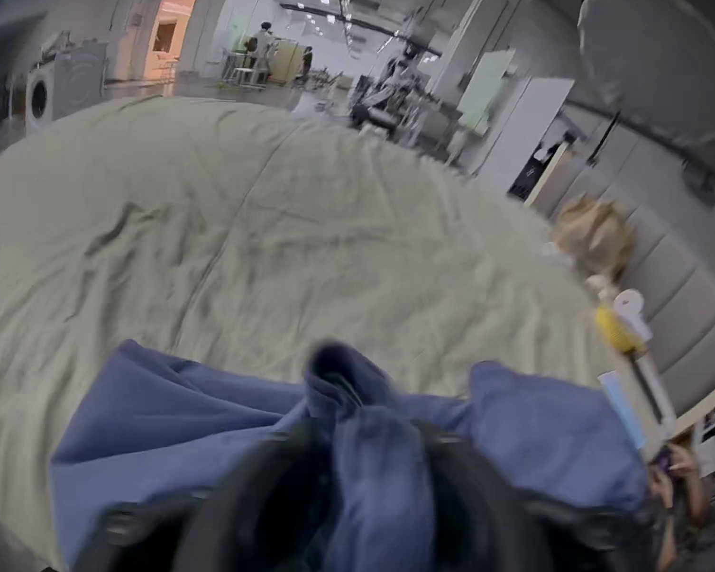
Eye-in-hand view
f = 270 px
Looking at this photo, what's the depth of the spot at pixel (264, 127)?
0.551 meters
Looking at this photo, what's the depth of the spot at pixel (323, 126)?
0.742 meters
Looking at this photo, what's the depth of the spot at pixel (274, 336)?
0.181 meters
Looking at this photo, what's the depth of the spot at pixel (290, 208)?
0.309 meters
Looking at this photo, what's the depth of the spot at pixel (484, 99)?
2.952 meters
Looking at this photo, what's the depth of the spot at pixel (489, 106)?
3.108 meters
